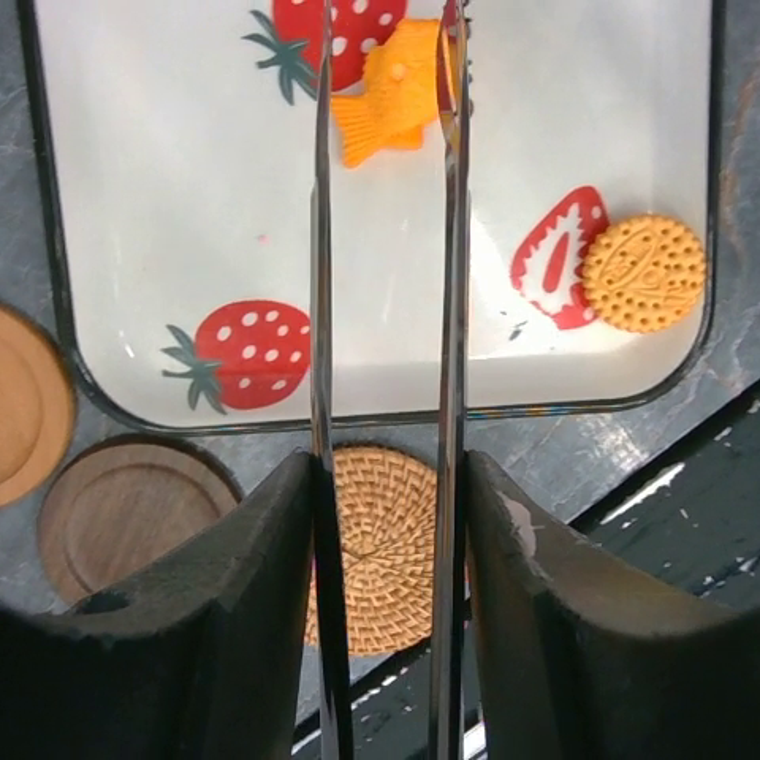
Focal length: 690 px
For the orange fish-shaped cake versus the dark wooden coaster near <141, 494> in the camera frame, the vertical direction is up.
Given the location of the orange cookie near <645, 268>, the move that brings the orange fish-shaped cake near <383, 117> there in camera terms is 10.5 cm right, 5.6 cm down and 1.3 cm forward.
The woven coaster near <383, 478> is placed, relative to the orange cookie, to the left in this shot.
